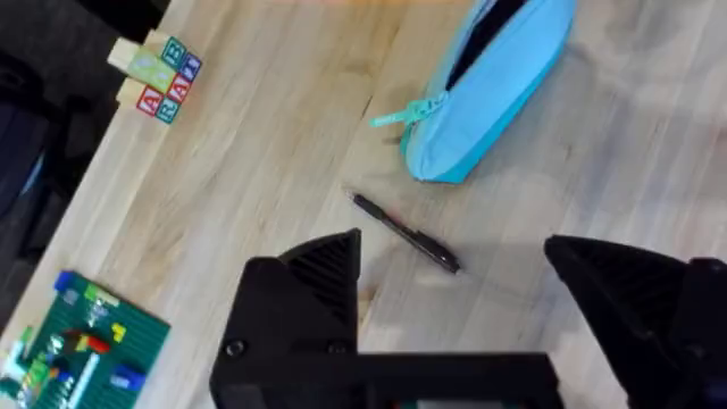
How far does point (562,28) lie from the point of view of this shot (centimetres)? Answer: 36.0
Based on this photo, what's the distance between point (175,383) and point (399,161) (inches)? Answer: 13.3
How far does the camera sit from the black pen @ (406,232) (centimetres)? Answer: 41.5
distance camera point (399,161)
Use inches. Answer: 17.2
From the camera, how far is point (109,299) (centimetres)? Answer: 48.0
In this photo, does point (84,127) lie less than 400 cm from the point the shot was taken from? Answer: Yep
